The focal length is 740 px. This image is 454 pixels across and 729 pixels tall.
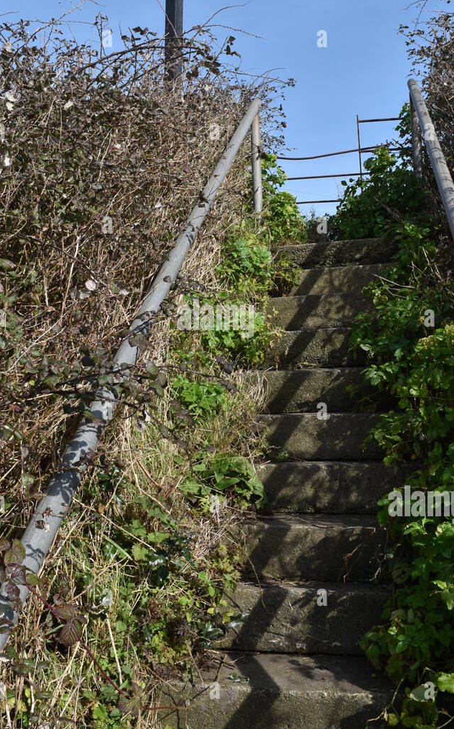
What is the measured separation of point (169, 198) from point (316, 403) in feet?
4.65

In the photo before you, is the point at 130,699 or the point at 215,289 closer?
the point at 130,699

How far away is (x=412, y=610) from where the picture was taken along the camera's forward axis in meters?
2.68

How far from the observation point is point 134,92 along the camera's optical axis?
3.77 metres

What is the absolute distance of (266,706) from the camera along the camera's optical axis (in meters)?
2.74

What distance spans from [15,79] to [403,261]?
8.24 ft

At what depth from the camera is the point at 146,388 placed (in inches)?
109

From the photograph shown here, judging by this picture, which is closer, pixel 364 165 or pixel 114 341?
pixel 114 341

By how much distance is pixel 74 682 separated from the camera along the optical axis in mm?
2406

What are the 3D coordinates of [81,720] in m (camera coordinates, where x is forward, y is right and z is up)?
(2.41, -0.47, -1.15)

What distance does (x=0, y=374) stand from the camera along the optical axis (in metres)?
2.41

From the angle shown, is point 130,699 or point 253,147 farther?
point 253,147

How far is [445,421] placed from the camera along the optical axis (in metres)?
3.21

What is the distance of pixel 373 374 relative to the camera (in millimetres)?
3799

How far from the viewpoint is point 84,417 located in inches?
91.7

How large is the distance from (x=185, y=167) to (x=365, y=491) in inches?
82.2

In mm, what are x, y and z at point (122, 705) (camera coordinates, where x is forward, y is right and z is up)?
(2520, -352, -1153)

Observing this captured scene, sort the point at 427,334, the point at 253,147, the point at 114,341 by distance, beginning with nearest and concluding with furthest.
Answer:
the point at 114,341 → the point at 427,334 → the point at 253,147

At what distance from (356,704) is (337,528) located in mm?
820

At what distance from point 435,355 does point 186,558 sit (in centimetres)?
147

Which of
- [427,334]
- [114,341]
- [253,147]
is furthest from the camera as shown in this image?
[253,147]

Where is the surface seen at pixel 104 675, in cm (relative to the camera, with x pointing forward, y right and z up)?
(256, -42, -107)

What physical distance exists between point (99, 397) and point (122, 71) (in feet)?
6.44
